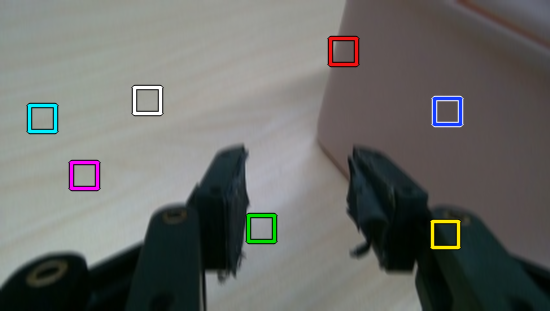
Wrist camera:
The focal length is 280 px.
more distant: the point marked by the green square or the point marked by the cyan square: The point marked by the cyan square
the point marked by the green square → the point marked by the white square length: 0.151 m
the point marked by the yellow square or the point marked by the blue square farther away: The point marked by the blue square
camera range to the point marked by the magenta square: 0.190 m
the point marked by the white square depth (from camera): 0.239 m
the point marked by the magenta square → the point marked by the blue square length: 0.216 m
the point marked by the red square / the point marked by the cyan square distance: 0.231 m
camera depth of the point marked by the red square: 0.150 m
